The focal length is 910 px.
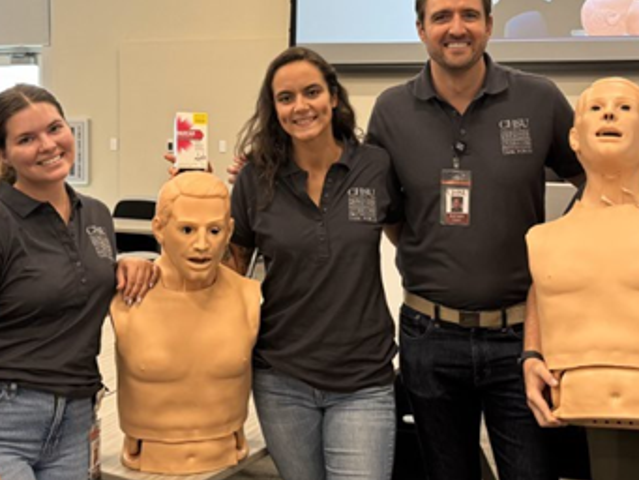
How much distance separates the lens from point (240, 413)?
218 centimetres

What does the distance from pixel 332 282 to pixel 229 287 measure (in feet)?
0.89

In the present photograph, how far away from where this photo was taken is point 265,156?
2134mm

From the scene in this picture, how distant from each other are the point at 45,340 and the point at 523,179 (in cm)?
112

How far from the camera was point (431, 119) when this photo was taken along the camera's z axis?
2.17 m

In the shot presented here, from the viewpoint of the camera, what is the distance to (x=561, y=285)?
1.88m

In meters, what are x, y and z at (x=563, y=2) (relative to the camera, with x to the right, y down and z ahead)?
(1.81, -1.76, 6.91)

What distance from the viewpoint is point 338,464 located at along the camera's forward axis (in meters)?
2.03

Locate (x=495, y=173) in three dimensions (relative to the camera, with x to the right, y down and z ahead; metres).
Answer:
(0.40, -0.15, 2.09)

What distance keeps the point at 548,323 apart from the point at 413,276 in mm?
367

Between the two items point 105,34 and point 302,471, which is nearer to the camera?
point 302,471

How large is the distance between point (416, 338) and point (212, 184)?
0.60 metres

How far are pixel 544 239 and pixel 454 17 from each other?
557mm

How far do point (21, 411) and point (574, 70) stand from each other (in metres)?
5.94

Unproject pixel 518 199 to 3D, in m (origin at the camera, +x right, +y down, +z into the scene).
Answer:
(0.45, -0.09, 2.09)

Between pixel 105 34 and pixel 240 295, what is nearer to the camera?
pixel 240 295

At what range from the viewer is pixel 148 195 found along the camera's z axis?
8.48 metres

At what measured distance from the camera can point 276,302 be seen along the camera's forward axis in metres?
2.11

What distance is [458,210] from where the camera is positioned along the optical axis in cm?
208

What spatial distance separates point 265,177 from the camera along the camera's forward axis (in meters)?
2.12
